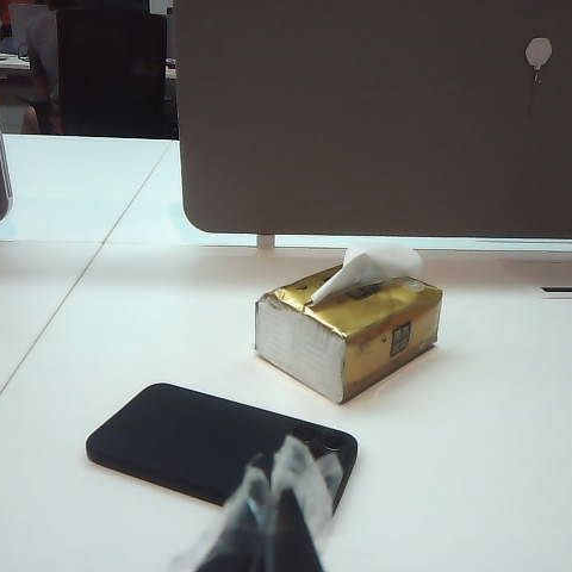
> Moving forward 10 centimetres along where it's aimed, does the hand stay short of the black phone?
yes
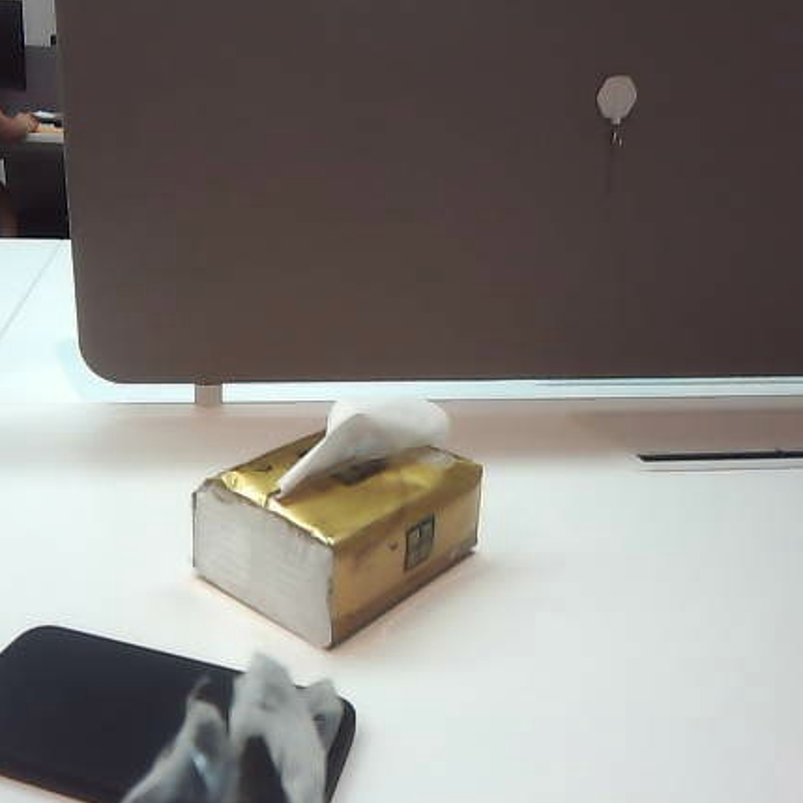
> Moving forward 54 centimetres along where it's aimed, does the hand stay short of the gold tissue box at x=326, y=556?
no
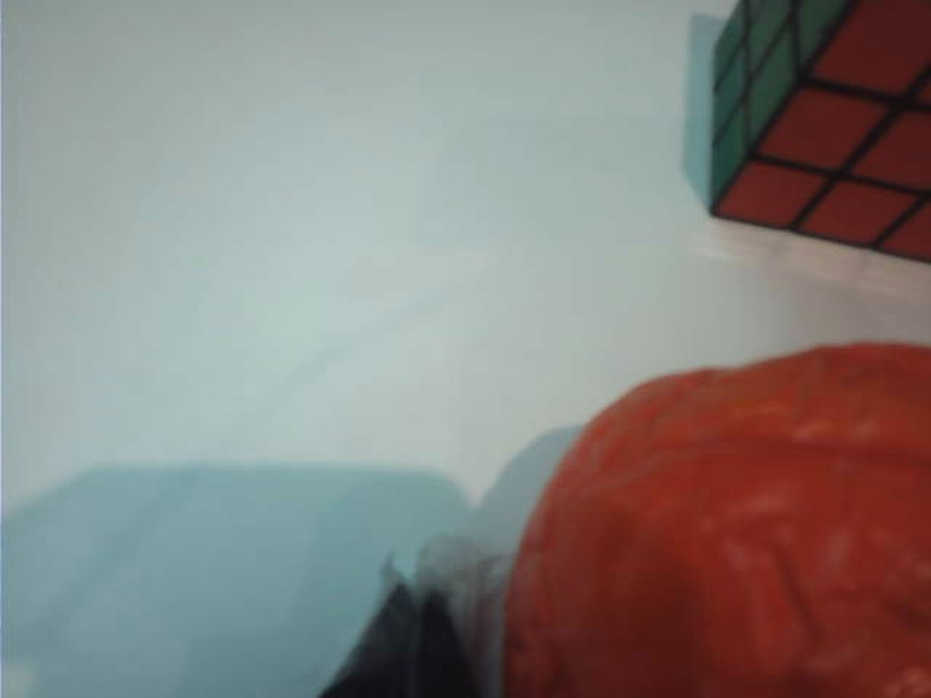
> Moving forward 3.3 centimetres along where it's aimed, does the hand stay short of the cube?
yes
